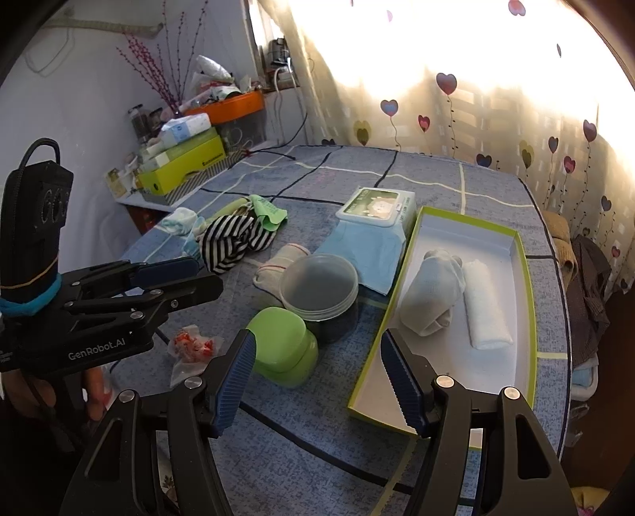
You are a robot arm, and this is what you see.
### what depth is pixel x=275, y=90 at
around 68.6 centimeters

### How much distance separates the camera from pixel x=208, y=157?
around 68.0 centimeters

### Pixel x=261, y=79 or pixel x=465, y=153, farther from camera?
pixel x=261, y=79

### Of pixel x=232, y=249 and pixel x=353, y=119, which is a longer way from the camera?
pixel x=353, y=119

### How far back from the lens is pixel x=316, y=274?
around 22.2 centimeters

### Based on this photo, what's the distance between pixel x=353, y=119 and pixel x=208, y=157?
around 46.6 centimeters

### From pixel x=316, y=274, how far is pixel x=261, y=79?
around 83.6 centimeters

